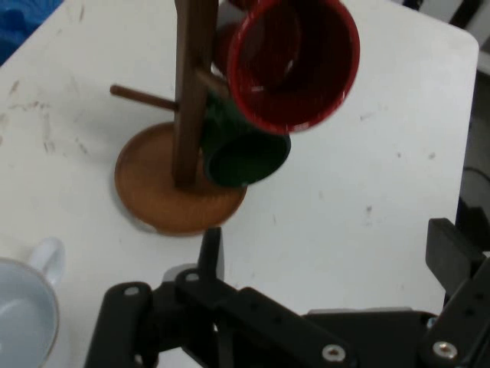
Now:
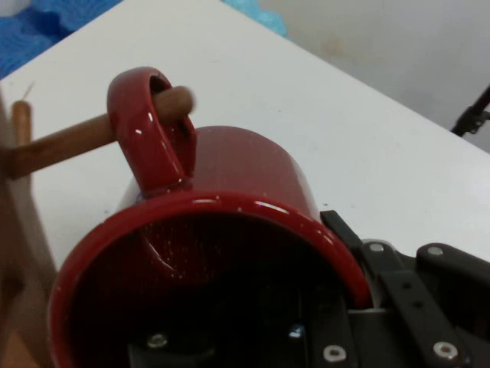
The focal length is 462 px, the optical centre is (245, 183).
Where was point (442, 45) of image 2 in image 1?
out of view
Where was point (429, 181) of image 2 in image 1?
[394, 47]
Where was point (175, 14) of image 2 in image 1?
out of view
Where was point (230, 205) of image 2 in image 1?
out of view
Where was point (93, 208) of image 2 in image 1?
[169, 91]
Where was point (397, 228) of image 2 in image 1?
[378, 80]
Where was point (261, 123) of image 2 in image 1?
hidden
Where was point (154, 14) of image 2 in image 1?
out of view
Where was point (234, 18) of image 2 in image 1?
out of view
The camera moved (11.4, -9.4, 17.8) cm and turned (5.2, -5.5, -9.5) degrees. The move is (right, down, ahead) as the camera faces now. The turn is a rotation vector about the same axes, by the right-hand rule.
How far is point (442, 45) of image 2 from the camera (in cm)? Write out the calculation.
Same point in image 1: out of view, so can't triangulate
Depth: about 102.6 cm
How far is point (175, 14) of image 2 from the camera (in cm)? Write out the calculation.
Same point in image 1: out of view, so can't triangulate
Depth: about 61.9 cm
